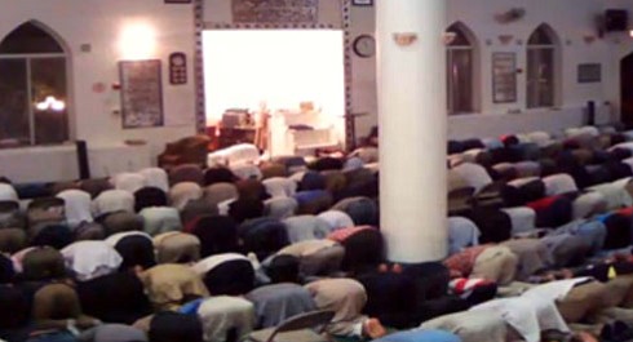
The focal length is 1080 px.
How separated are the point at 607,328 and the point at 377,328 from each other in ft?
5.38

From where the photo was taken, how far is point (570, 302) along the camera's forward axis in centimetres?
763

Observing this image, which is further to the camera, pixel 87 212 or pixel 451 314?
pixel 87 212

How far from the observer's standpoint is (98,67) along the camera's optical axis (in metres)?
14.3

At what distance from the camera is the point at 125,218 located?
404 inches

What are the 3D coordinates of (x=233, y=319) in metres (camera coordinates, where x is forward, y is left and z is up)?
(7.44, 0.57, -1.02)

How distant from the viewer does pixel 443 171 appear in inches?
383

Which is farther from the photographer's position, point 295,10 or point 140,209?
point 295,10

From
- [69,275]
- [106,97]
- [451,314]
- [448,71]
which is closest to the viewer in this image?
[451,314]

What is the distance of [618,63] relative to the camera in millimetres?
20949

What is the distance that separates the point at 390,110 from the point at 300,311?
8.49 feet

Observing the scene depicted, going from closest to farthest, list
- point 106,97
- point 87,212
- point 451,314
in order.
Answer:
point 451,314 < point 87,212 < point 106,97

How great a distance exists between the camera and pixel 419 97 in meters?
9.53

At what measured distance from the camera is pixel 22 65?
13949 millimetres

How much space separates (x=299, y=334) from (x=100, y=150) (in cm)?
784

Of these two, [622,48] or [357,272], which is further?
[622,48]

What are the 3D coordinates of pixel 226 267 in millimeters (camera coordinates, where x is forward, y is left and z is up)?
(8283, 682, -737)

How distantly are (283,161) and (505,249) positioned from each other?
5.52m

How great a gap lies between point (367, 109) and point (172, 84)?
345 cm

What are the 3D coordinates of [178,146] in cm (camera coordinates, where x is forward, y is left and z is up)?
(1467, 185, 33)

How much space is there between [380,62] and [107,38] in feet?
18.7

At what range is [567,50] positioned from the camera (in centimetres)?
2006

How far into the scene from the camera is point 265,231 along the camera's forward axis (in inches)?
387
